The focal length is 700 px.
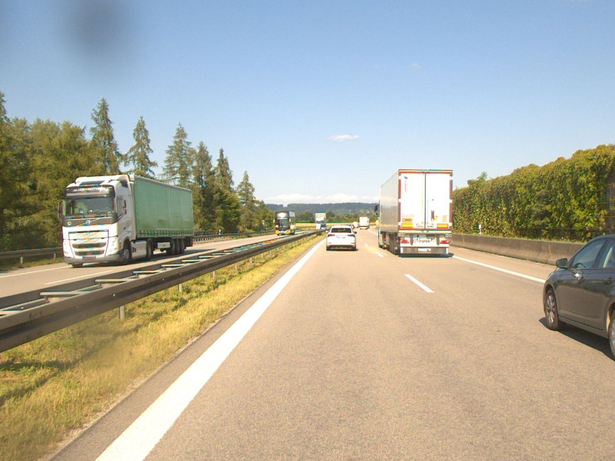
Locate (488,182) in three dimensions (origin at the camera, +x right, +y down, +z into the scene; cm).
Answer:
(1263, -322, 4848)

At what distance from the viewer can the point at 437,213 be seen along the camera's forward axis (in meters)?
32.5

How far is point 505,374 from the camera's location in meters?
7.09

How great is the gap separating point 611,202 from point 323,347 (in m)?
21.6

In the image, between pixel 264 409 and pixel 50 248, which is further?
pixel 50 248

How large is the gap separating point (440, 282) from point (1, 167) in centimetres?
2926

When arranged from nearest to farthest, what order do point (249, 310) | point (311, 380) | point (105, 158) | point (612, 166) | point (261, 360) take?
point (311, 380) → point (261, 360) → point (249, 310) → point (612, 166) → point (105, 158)

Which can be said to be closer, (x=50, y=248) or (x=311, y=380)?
(x=311, y=380)

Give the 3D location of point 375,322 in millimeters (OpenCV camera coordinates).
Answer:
(1068, 1381, 11010)

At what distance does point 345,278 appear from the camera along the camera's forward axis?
19.5 metres

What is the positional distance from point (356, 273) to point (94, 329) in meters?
13.2

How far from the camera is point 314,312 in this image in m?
12.2

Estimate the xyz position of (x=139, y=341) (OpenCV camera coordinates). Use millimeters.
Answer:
(-2047, 1285, 8743)

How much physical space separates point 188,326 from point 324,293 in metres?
5.93

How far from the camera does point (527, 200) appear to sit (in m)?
37.5

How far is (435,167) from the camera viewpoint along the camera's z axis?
3245 centimetres

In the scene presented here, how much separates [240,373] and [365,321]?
13.7 feet

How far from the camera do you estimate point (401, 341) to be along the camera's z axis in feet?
30.5

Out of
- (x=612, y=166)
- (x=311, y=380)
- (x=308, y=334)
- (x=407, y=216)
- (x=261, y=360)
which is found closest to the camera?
(x=311, y=380)

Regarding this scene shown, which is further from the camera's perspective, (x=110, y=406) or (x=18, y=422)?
(x=110, y=406)

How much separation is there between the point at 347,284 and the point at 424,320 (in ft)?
22.2

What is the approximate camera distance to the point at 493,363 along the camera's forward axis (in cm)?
765

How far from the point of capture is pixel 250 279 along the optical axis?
711 inches
